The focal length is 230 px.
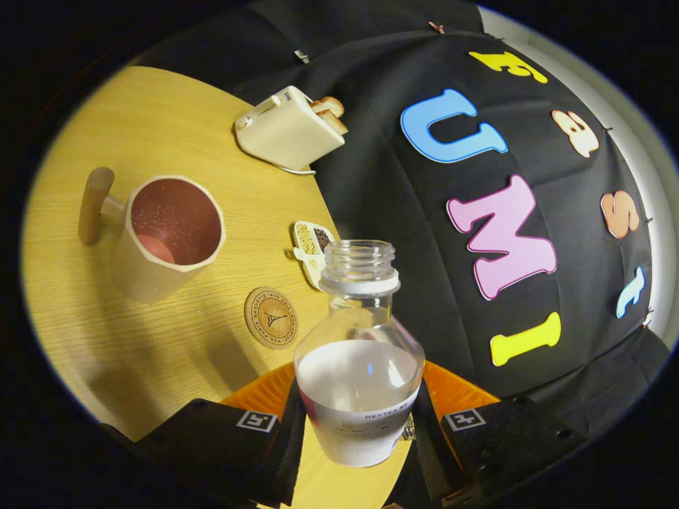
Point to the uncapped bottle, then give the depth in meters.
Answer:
[359,368], 0.083 meters

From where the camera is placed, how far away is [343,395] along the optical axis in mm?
80

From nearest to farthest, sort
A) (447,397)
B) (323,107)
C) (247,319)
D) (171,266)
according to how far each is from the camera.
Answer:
(447,397), (171,266), (247,319), (323,107)

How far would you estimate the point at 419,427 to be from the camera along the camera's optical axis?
73 mm

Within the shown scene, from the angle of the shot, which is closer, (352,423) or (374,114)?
(352,423)

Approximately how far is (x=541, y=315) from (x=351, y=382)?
2.626ft

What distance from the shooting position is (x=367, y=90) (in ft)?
2.03

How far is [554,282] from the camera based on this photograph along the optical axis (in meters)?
0.50

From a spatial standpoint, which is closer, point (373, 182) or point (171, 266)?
point (171, 266)

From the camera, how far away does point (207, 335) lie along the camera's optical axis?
0.627ft

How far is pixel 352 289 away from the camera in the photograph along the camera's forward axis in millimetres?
88

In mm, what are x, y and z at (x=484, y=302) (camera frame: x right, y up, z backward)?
(435, -163, -586)

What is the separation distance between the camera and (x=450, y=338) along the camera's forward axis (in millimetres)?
631

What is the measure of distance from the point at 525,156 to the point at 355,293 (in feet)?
2.59

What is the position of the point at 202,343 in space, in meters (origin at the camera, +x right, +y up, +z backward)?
(-0.136, -0.096, -0.181)

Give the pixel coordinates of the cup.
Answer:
(167,236)

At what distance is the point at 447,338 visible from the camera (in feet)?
2.08

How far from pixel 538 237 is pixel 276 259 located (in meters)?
0.71

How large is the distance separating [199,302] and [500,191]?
746 mm
